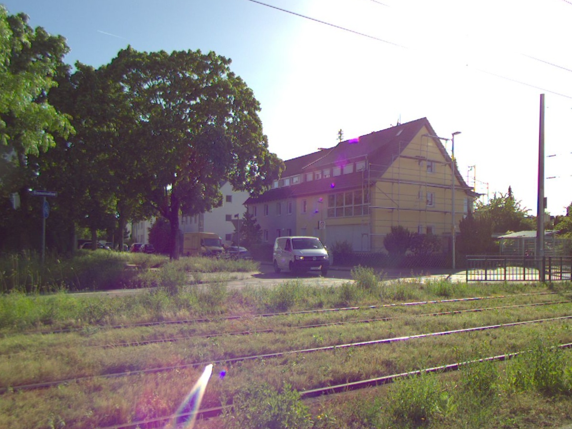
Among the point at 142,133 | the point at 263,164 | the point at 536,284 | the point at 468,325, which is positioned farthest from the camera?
the point at 263,164

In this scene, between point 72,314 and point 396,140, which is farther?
point 396,140

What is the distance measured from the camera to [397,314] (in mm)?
8368

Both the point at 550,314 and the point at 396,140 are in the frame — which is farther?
the point at 396,140

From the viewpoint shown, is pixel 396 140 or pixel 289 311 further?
pixel 396 140

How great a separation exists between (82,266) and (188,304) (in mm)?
7852

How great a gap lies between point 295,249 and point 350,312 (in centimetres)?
1407

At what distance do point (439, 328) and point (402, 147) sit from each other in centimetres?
3280

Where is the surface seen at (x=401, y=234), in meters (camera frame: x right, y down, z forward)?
(7.62, 1.29, 30.70)

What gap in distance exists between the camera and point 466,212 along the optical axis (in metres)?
38.9

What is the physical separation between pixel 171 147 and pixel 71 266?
9832 millimetres

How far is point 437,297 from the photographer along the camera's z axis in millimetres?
11445

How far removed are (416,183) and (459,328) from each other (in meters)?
33.6

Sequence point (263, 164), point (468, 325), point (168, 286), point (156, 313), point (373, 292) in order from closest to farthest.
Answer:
point (468, 325) < point (156, 313) < point (168, 286) < point (373, 292) < point (263, 164)

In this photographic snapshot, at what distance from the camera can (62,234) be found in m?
26.1

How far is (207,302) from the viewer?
10.2 meters

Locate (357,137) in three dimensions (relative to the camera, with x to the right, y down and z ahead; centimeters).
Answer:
(701, -721, 4620)

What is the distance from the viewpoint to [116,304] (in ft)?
28.6

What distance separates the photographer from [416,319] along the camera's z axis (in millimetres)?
8137

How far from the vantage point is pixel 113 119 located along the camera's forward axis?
24.1 m

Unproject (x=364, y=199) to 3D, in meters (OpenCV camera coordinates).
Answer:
(6.44, -1.19, 38.56)

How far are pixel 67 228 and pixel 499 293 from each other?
63.5 ft

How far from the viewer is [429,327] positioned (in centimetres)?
762
